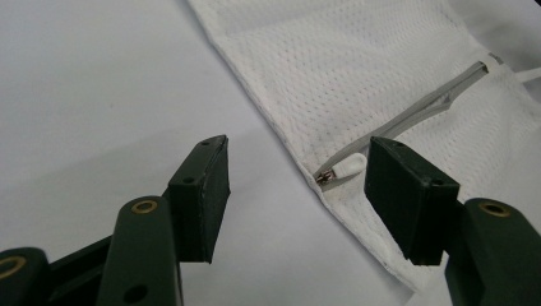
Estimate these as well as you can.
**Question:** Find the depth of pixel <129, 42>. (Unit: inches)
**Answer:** Around 6.1 inches.

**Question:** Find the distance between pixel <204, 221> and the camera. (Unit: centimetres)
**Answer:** Pixel <204, 221> sits about 7.4 centimetres away.

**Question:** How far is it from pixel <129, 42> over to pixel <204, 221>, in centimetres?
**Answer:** I get 13.0 centimetres.

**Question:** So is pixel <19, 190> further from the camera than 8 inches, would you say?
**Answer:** No.

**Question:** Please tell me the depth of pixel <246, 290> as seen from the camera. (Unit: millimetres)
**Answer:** Maybe 126 millimetres.

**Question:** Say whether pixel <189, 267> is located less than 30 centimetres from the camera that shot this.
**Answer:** Yes.

